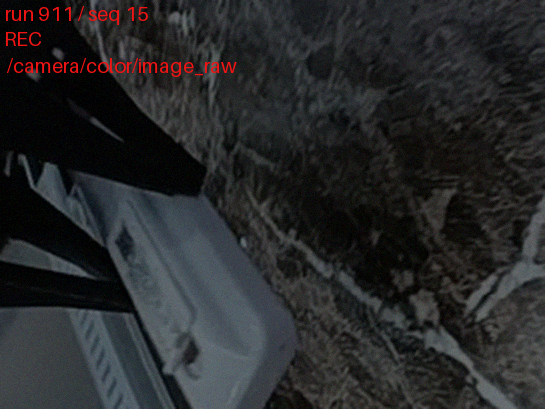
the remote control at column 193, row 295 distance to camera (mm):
197
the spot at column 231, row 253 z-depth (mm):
202
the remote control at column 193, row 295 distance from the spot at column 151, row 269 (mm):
21
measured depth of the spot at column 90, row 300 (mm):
234
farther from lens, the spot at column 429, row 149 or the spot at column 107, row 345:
spot at column 107, row 345
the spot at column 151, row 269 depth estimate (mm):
211
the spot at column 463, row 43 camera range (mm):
223
